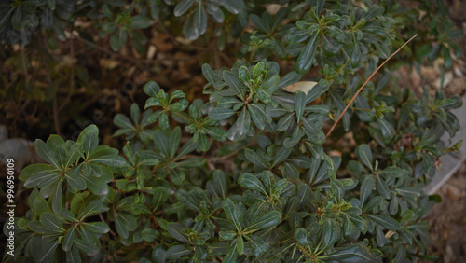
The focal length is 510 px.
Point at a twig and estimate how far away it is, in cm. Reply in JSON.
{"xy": [364, 84], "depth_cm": 72.3}
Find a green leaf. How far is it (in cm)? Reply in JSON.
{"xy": [308, 55], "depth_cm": 66.3}
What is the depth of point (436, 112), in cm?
75.8
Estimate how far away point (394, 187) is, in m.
0.699
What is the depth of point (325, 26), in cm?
64.3
